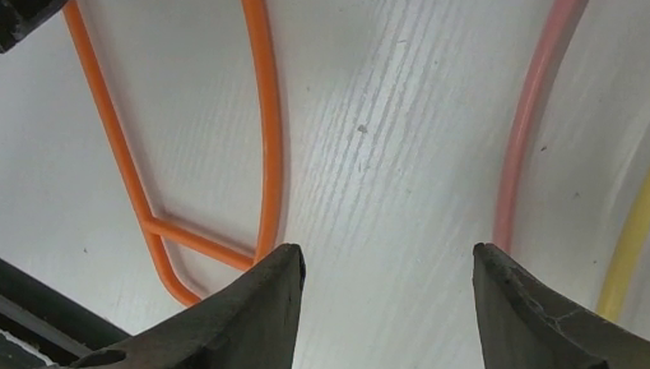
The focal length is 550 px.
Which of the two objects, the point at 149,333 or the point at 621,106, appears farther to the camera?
the point at 621,106

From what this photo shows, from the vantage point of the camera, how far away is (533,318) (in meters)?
0.088

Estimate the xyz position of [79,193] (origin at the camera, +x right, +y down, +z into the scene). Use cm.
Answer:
(-12.1, 0.5, 29.0)

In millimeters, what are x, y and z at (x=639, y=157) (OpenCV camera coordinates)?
(108, -9, 178)

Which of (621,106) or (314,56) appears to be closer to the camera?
(621,106)

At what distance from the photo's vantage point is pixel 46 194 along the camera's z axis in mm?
300

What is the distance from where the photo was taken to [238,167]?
24.7 centimetres

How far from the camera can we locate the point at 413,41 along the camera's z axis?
0.203 m

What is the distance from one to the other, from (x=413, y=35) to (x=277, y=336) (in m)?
0.127

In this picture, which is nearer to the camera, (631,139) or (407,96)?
(631,139)

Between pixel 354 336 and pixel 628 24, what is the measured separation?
16.4 cm

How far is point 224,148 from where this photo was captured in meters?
0.248

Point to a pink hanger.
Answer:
[543,75]

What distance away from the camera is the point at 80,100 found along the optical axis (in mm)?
275

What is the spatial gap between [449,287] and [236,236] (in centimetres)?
9.9

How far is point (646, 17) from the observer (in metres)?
0.168

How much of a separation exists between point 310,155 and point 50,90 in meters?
0.139

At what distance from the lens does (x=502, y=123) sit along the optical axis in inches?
7.70
